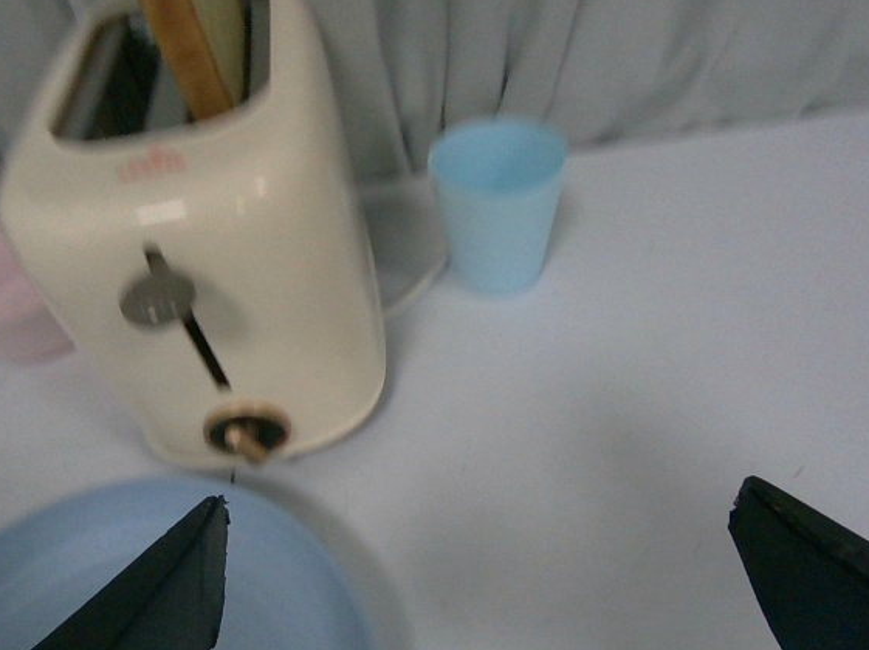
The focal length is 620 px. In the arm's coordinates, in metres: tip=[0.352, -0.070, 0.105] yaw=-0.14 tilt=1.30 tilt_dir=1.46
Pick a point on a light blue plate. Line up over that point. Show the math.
Light blue plate: pixel (287, 635)
Going straight down, the gripper lands: below the picture
Offset right in the picture: about -0.080 m
Offset up in the picture: about 0.049 m
Picture right, in the arm's axes = (cos(yaw), sin(yaw)) = (cos(-0.14), sin(-0.14)) = (0.990, -0.140)
Picture up, in the arm's axes = (-sin(yaw), cos(yaw)) = (0.140, 0.990)
Move = offset right * picture right + offset up * picture up = -0.080 * (0.990, -0.140) + 0.049 * (0.140, 0.990) = (-0.072, 0.060) m
New position = tip + move = (0.352, -0.070) + (-0.072, 0.060) = (0.280, -0.010) m
Length of the move = sqrt((-0.072)^2 + 0.060^2) = 0.094 m
Already lined up (within 0.02 m)? 0.094 >= 0.02, so no
